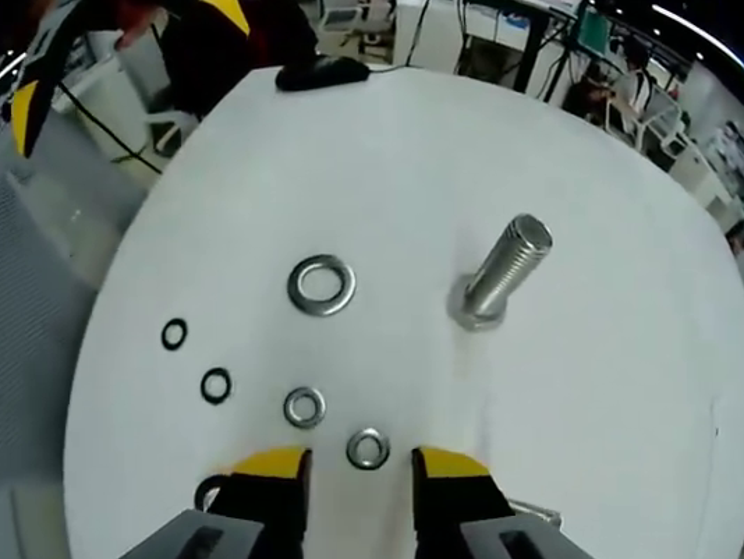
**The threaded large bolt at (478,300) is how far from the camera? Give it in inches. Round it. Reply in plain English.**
The range from the camera to the threaded large bolt at (478,300) is 5 in.

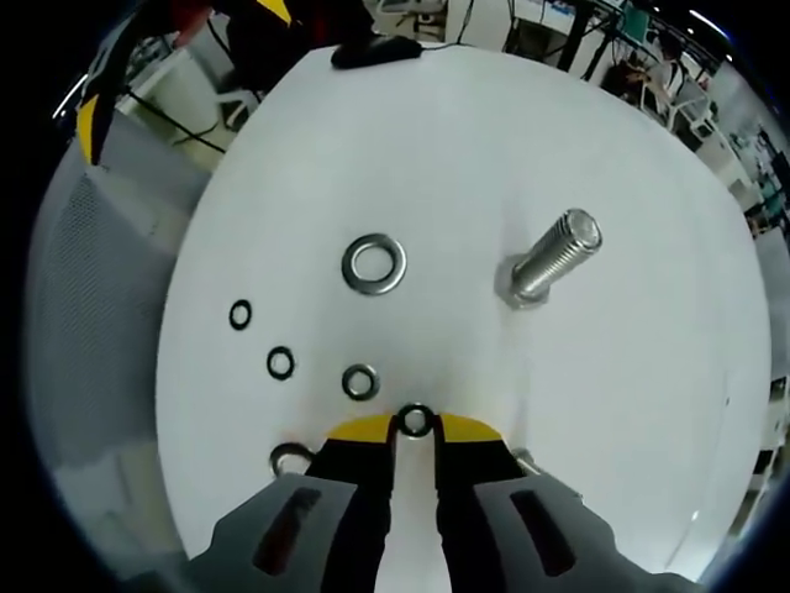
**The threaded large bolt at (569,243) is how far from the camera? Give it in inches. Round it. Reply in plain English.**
The range from the camera to the threaded large bolt at (569,243) is 3 in.

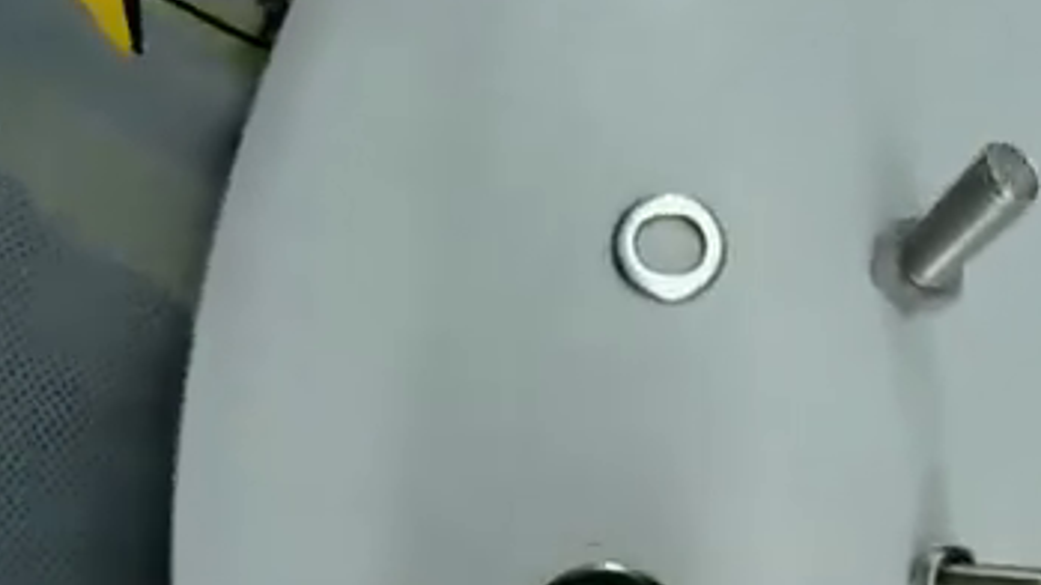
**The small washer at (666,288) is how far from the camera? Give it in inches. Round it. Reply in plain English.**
The range from the camera to the small washer at (666,288) is 7 in.

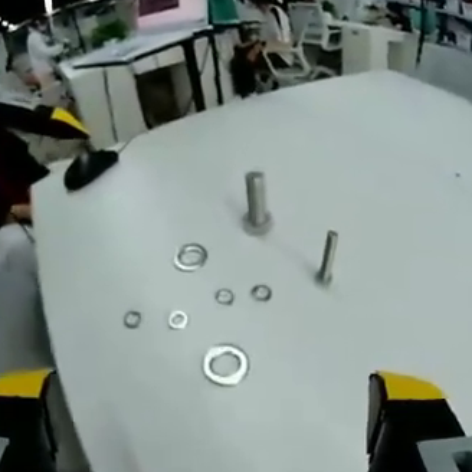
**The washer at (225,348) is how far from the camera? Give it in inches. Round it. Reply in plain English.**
The range from the camera to the washer at (225,348) is 9 in.

